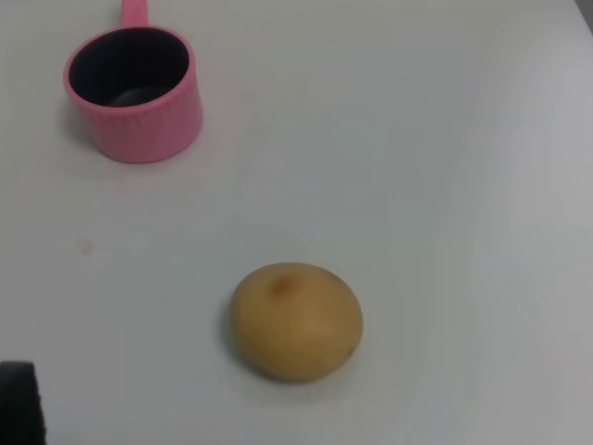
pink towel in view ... nope
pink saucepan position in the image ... x=134, y=94
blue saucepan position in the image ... no blue saucepan in this image
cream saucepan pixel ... not in frame
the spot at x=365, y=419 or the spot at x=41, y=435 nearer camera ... the spot at x=41, y=435
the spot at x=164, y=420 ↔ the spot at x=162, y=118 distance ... 7.7 in
